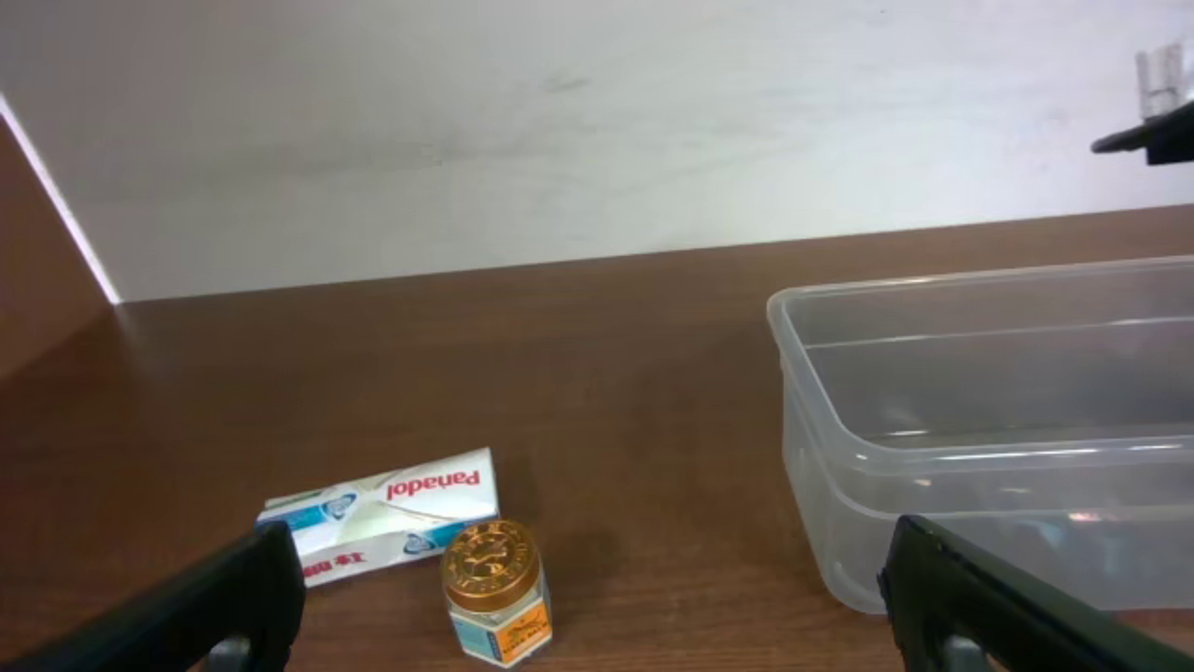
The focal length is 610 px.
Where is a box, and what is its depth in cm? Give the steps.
Location: (370, 523)
Edges: (371, 477), (392, 564)
Size in the image = sqrt((392 - 371)^2 + (564 - 477)^2) = 89 px
Physical size: about 4.5 cm
Distance from the camera = focal length * physical size / size in the image = 610 * 4.5 / 89 = 30.8 cm
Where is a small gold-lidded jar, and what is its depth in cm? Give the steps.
Location: (491, 570)
Edges: (448, 605), (546, 583)
Size in the image = sqrt((546 - 448)^2 + (605 - 583)^2) = 100 px
Physical size: about 4.0 cm
Distance from the camera = focal length * physical size / size in the image = 610 * 4.0 / 100 = 24.4 cm
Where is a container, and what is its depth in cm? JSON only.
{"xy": [989, 389], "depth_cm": 32.4}
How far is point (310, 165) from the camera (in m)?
0.587
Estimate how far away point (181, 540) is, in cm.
34.2
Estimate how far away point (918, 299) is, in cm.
29.8
